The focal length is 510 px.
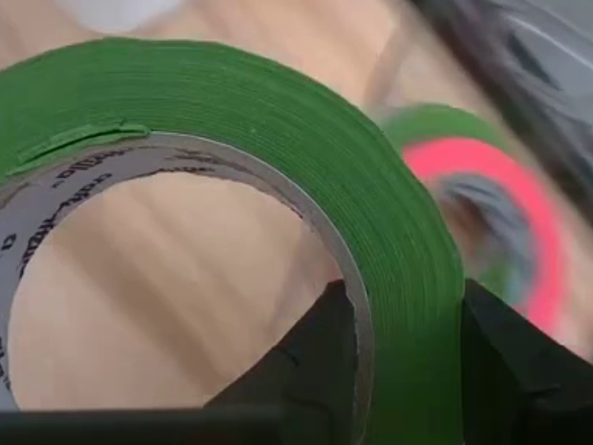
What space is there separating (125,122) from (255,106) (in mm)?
24

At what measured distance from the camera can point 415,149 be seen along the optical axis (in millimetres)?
257

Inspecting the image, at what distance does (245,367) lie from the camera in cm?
26.1

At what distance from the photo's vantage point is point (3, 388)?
0.116 m

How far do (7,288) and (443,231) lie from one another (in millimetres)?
94

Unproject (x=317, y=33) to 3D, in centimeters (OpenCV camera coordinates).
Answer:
(1.4, -12.1, 32.2)

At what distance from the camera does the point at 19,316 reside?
0.244 metres

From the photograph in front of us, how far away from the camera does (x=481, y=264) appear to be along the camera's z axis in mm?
268

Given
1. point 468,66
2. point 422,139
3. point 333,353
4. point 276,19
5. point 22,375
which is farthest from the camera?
point 468,66

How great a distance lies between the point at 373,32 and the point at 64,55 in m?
0.271

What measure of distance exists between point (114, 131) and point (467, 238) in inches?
8.51

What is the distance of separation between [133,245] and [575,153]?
279mm

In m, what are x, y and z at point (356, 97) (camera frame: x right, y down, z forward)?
(0.039, -0.079, 0.318)

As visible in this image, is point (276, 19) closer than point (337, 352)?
No

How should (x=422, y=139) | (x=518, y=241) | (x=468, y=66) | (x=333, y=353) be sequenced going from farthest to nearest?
(x=468, y=66) > (x=422, y=139) > (x=518, y=241) > (x=333, y=353)

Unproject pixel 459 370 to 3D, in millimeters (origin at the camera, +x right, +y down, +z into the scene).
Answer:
(29, 26, 87)

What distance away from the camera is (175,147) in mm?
99

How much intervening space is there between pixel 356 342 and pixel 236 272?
0.186m

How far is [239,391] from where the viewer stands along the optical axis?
0.062 meters

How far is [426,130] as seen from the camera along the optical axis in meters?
0.288

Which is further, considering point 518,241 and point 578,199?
point 578,199

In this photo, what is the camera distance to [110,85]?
98 millimetres

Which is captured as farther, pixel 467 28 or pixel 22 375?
pixel 467 28
